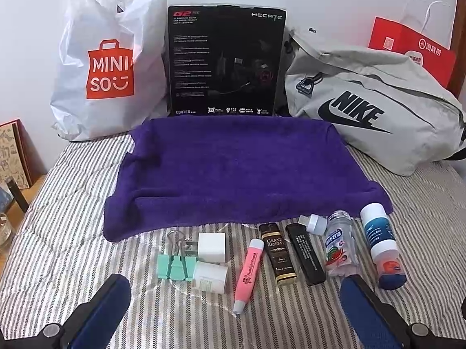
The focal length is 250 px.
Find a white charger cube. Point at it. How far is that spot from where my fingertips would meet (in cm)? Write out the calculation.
Where the fingertips would meet: at (235, 269), depth ≈ 13.1 cm
White charger cube: at (211, 244), depth ≈ 25.0 cm
Forward = object depth - fingertip depth = 25.0 - 13.1 = 11.9 cm
Right of the fingertips ≈ -2.4 cm
Down from the fingertips ≈ 0.6 cm
Total distance = √(forward² + right² + down²) = √(11.9² + (-2.4)² + 0.6²) = 12.2 cm
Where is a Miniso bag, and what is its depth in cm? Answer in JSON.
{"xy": [109, 82], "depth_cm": 33.2}
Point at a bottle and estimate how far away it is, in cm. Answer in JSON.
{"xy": [338, 237], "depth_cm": 25.7}
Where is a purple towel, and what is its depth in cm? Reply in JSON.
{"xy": [191, 170], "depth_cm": 35.6}
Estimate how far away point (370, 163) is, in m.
0.412
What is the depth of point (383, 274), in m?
0.239
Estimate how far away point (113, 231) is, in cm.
25.5
